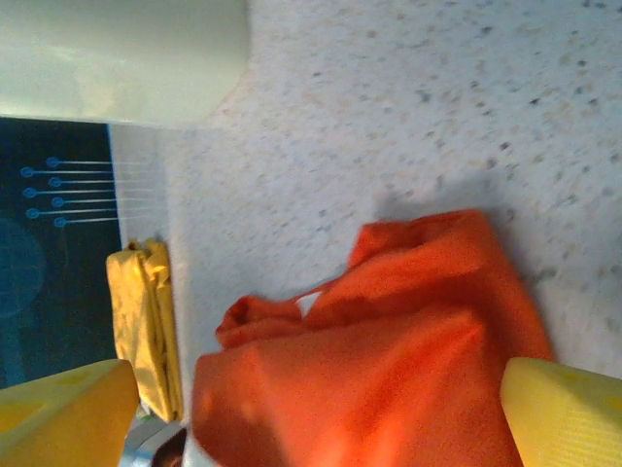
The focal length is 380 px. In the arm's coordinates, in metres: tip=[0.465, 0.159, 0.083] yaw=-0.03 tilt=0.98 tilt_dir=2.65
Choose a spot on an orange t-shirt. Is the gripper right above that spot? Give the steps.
Orange t-shirt: pixel (389, 351)
Spot straight below the gripper: (437, 337)
Gap right in the picture ≈ -0.016 m
Gap up in the picture ≈ -0.008 m
Picture right, in the arm's axes = (cos(yaw), sin(yaw)) = (cos(-0.03), sin(-0.03)) = (1.000, -0.030)
Picture up, in the arm's axes = (-sin(yaw), cos(yaw)) = (0.030, 1.000)
Move = gap right × picture right + gap up × picture up = -0.016 × (1.000, -0.030) + (-0.008) × (0.030, 1.000) = (-0.016, -0.008) m
Goal = tip + move = (0.465, 0.159) + (-0.016, -0.008) = (0.449, 0.151) m
Length of the move = √((-0.016)² + (-0.008)²) = 0.018 m
Lined up (within 0.02 m)? 0.018 < 0.02, so yes
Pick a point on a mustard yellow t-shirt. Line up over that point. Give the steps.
Mustard yellow t-shirt: pixel (147, 322)
Spot straight below the gripper: (437, 337)
Gap right in the picture ≈ -0.398 m
Gap up in the picture ≈ -0.092 m (measured in the arm's xy plane; from this camera angle, the point appears above the landing spot)
Picture right, in the arm's axes = (cos(yaw), sin(yaw)) = (cos(-0.03), sin(-0.03)) = (1.000, -0.030)
Picture up, in the arm's axes = (-sin(yaw), cos(yaw)) = (0.030, 1.000)
Move = gap right × picture right + gap up × picture up = -0.398 × (1.000, -0.030) + (-0.092) × (0.030, 1.000) = (-0.401, -0.080) m
Goal = tip + move = (0.465, 0.159) + (-0.401, -0.080) = (0.064, 0.079) m
Length of the move = √((-0.401)² + (-0.080)²) = 0.409 m
Lined up before moving (within 0.02 m)? 0.409 ≥ 0.02, so no
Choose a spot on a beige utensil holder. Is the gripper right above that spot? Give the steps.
Beige utensil holder: pixel (118, 58)
Spot straight below the gripper: (437, 337)
Gap right in the picture ≈ -0.164 m
Gap up in the picture ≈ 0.124 m
Picture right, in the arm's axes = (cos(yaw), sin(yaw)) = (cos(-0.03), sin(-0.03)) = (1.000, -0.030)
Picture up, in the arm's axes = (-sin(yaw), cos(yaw)) = (0.030, 1.000)
Move = gap right × picture right + gap up × picture up = -0.164 × (1.000, -0.030) + 0.124 × (0.030, 1.000) = (-0.160, 0.129) m
Goal = tip + move = (0.465, 0.159) + (-0.160, 0.129) = (0.305, 0.288) m
Length of the move = √((-0.160)² + 0.129²) = 0.206 m
Lined up (within 0.02 m)? 0.206 ≥ 0.02, so no
